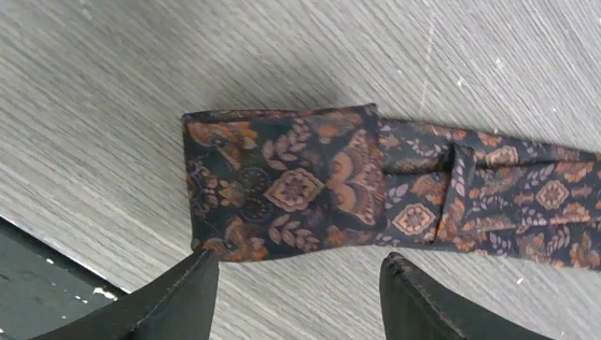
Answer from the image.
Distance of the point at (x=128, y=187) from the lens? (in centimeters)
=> 19.4 cm
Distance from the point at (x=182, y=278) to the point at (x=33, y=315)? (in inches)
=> 4.8 in
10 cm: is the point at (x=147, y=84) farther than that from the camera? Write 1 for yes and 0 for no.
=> 1
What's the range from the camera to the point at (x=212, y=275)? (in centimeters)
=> 14.4 cm
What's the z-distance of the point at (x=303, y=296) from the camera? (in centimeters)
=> 23.1 cm
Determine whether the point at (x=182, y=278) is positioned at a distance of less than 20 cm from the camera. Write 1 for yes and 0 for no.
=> 1
